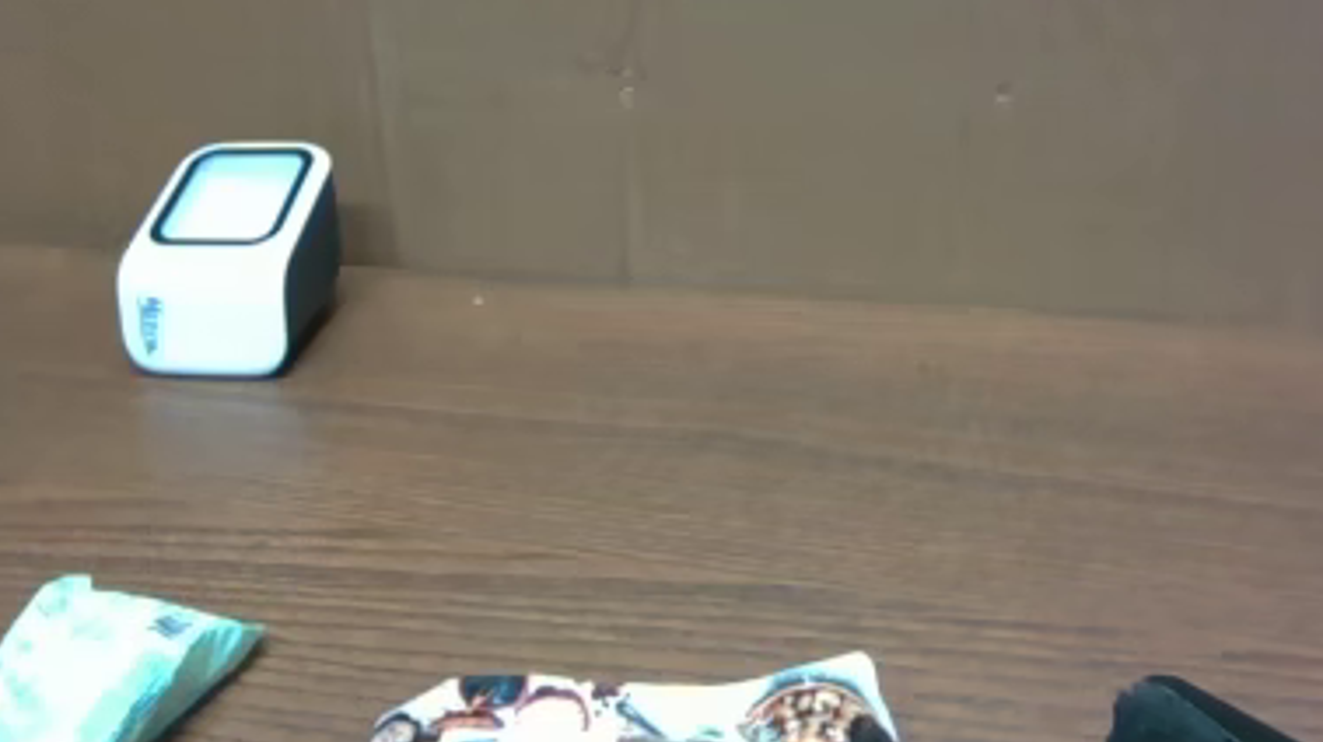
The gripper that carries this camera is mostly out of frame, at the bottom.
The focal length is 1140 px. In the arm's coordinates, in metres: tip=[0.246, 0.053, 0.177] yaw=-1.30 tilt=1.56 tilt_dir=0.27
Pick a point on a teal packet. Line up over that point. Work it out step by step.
Teal packet: at (106, 656)
Going straight down, the gripper lands: below the image
Gap right in the image ≈ -0.151 m
Gap up in the image ≈ 0.197 m
Image right, in the arm's axes = (cos(yaw), sin(yaw)) = (cos(-1.30), sin(-1.30)) = (0.267, -0.964)
Image up, in the arm's axes = (-sin(yaw), cos(yaw)) = (0.964, 0.267)
Move = gap right × image right + gap up × image up = -0.151 × (0.267, -0.964) + 0.197 × (0.964, 0.267) = (0.150, 0.198) m
New position = tip + move = (0.246, 0.053) + (0.150, 0.198) = (0.396, 0.251) m
Distance to move = √(0.150² + 0.198²) = 0.248 m
Lined up before the move (within 0.02 m)? 0.248 ≥ 0.02, so no
